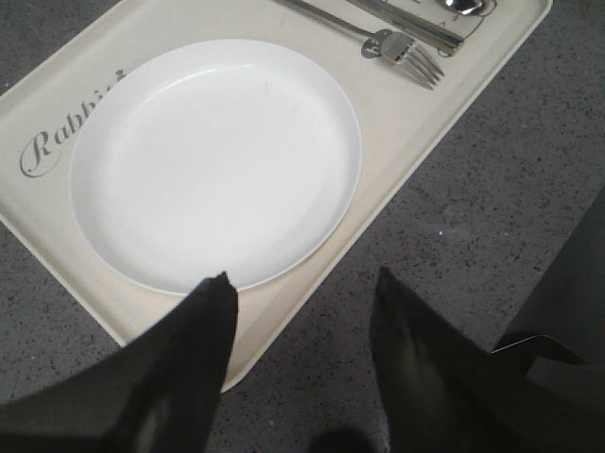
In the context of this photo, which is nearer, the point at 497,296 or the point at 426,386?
the point at 426,386

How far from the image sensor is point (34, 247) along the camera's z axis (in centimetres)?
28.5

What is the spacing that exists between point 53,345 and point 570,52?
383 mm

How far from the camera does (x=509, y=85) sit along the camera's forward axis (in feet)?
1.043

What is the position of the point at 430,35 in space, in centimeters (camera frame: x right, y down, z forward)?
(9.3, -12.4, 34.0)

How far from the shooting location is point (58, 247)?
0.293m

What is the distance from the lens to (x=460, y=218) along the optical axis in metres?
0.281

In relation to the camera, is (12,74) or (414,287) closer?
(414,287)

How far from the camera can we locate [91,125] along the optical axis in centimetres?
30.9

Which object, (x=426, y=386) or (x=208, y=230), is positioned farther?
(x=208, y=230)

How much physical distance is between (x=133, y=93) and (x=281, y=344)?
200 millimetres

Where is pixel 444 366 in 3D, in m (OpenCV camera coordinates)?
(0.024, 0.027, 0.078)

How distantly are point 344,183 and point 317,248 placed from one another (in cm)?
5.0

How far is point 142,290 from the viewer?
10.90 inches

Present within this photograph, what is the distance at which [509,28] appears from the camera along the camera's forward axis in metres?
0.337

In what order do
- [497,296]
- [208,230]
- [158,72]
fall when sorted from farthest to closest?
[158,72] > [208,230] > [497,296]

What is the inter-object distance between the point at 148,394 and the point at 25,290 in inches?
10.23

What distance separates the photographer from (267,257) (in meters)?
0.277

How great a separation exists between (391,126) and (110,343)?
0.219 m

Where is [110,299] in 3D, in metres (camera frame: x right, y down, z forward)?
(-0.114, 0.056, 0.276)

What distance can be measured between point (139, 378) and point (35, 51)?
0.384 m

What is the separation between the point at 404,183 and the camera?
0.963 feet

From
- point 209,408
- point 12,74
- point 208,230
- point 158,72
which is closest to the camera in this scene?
point 209,408
